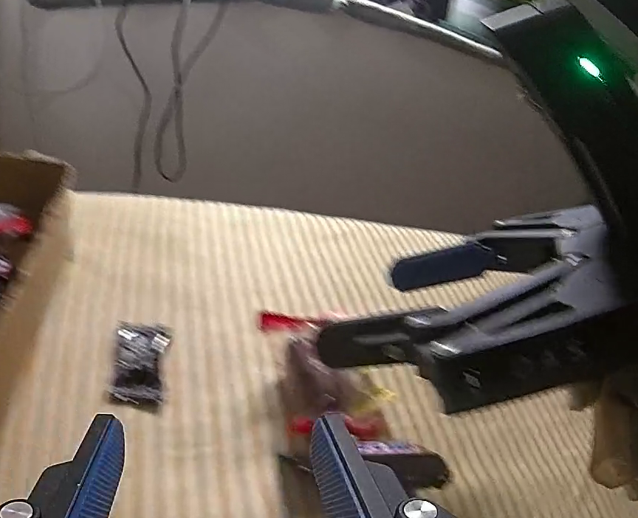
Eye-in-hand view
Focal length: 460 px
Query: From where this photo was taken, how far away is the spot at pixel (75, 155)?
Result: It's about 596 mm away.
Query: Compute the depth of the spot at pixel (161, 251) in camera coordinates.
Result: Its depth is about 294 mm.
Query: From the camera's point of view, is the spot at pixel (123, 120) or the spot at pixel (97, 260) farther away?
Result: The spot at pixel (123, 120) is farther.
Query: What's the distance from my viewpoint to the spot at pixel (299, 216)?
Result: Depth: 390 mm.
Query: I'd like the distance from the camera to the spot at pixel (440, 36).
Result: Roughly 646 mm.
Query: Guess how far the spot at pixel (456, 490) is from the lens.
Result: Roughly 216 mm from the viewpoint.
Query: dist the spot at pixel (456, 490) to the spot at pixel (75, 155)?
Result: Estimated: 642 mm.
